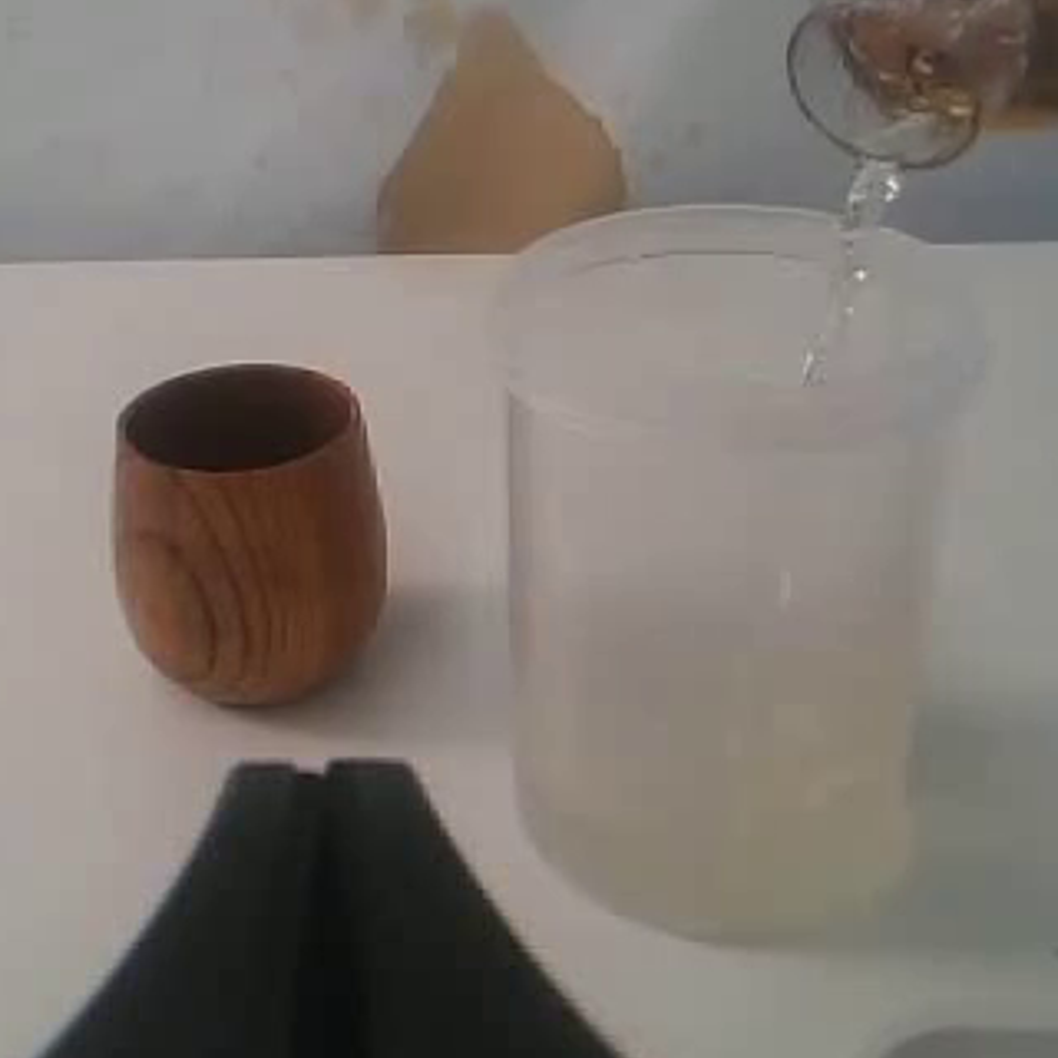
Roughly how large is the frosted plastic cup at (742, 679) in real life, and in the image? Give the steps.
Real size ≈ 16.4 cm
Endpoints: (742, 206), (742, 940)
Size in pixels = 940 - 206 = 734 px
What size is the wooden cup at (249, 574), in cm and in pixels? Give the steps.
Real size ≈ 9.2 cm
Endpoints: (249, 365), (249, 705)
Size in pixels = 705 - 365 = 340 px
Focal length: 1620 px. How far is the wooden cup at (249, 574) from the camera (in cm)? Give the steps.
Depth = focal length * real size / size in pixels = 1620 * 9.2 / 340 = 43.8 cm
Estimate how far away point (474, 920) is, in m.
0.090
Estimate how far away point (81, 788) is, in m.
0.423
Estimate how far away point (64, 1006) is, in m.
0.342
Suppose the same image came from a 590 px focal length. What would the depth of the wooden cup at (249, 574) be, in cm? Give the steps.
Depth = focal length * real size / size in pixels = 590 * 9.2 / 340 = 16.0 cm
